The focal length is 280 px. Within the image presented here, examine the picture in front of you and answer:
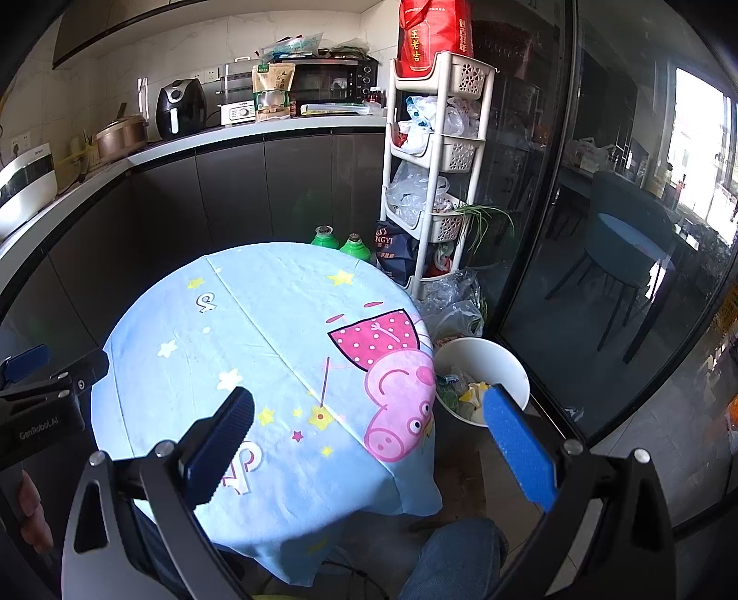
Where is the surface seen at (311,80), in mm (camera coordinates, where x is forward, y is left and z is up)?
(1106, 308, 1176)

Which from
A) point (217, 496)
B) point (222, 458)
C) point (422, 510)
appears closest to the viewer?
point (222, 458)

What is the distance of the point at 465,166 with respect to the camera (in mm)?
879

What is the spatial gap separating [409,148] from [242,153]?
0.688 meters

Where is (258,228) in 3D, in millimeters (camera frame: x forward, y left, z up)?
(1228, 527, 370)

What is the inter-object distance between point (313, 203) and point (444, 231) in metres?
0.642

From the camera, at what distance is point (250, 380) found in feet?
1.099

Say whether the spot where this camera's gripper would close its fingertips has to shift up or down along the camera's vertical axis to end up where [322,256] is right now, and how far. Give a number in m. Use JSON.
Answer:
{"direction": "up", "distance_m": 0.138}

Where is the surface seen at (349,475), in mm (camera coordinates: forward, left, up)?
(254, 21, -172)

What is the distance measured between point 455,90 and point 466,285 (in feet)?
2.385

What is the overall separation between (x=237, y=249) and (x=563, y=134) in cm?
97.0

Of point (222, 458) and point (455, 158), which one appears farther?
point (455, 158)

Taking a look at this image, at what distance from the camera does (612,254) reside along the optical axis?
0.587 meters

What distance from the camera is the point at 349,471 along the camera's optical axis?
0.257 m

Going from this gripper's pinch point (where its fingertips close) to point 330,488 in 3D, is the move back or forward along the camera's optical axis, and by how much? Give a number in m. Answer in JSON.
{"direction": "forward", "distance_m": 0.112}

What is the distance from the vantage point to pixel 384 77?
1107mm

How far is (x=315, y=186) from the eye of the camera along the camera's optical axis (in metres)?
1.226

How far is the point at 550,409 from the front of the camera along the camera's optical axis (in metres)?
0.879

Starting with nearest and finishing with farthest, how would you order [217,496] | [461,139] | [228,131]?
[217,496] → [461,139] → [228,131]

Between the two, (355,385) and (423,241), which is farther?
(423,241)

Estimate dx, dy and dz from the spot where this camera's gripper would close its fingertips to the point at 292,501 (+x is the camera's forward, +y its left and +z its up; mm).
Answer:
(97, 78, -157)

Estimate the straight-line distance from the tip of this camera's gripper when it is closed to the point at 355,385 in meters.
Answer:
0.220

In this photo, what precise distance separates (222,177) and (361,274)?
3.047ft

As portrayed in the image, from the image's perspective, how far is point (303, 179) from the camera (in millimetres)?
1180

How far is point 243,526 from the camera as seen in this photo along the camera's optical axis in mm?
195

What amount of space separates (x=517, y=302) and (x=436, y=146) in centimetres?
64.8

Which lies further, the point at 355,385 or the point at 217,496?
the point at 355,385
